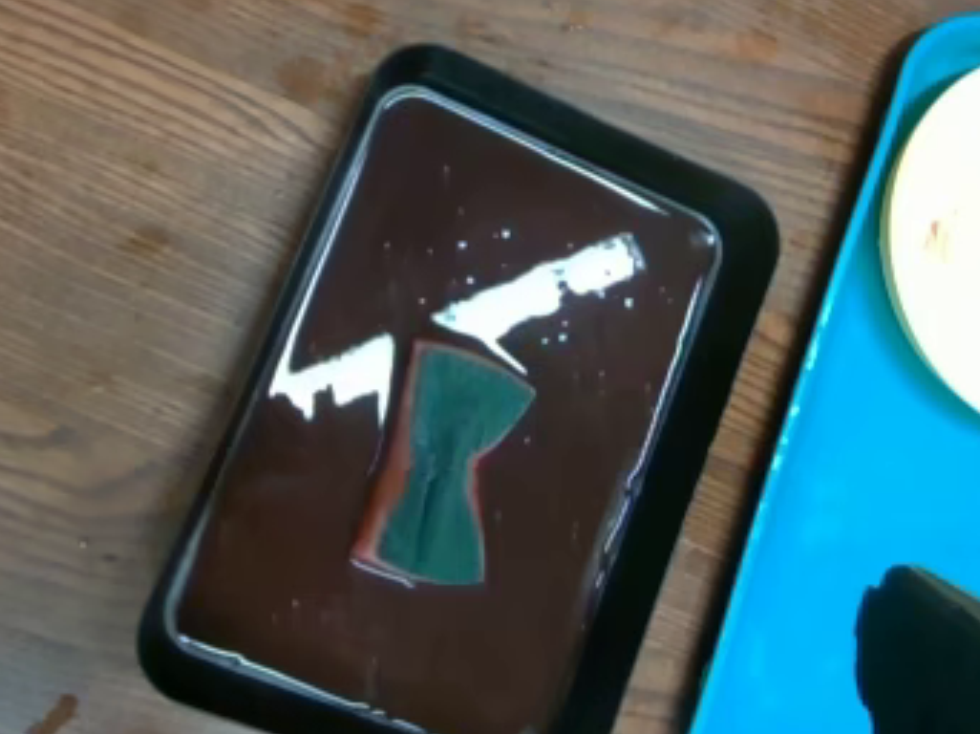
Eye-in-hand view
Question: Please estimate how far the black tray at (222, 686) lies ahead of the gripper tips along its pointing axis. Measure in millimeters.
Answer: 191 millimeters

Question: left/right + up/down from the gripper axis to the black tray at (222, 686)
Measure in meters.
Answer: left by 0.076 meters; down by 0.238 meters

